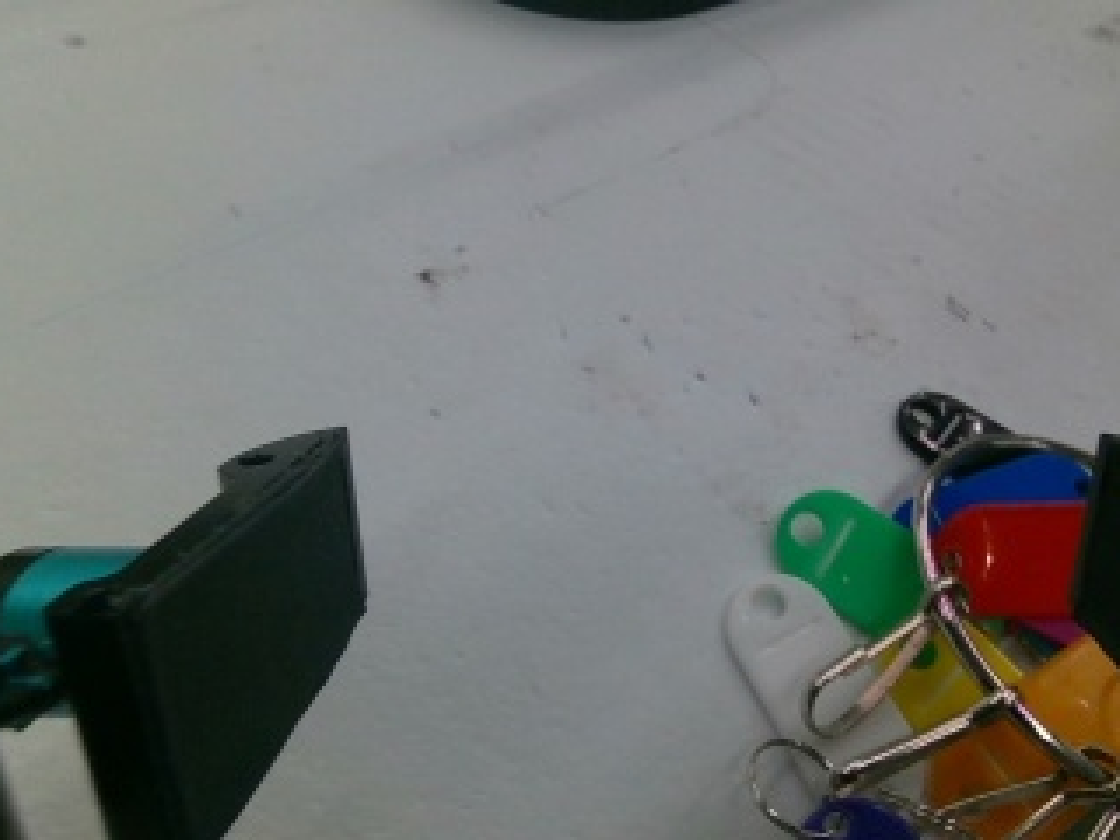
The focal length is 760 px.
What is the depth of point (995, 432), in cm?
18.4
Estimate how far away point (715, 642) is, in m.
0.148
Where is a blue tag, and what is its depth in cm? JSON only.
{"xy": [1044, 477], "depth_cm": 16.7}
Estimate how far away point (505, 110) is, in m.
0.246
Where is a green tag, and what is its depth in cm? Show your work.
Location: (845, 547)
Opposite edges: (791, 509), (919, 608)
Apparent span = sqrt((919 - 791)**2 + (608 - 509)**2) = 162 px
Real span ~ 3.2 cm
Distance from the camera = focal length * real span / apparent span = 760 * 3.2 / 162 = 15.0 cm
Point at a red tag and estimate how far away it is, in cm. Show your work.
Location: (1009, 544)
Opposite edges: (1009, 505), (1009, 614)
Apparent span = 614 - 505 = 109 px
Real span ~ 2.1 cm
Distance from the camera = focal length * real span / apparent span = 760 * 2.1 / 109 = 14.6 cm
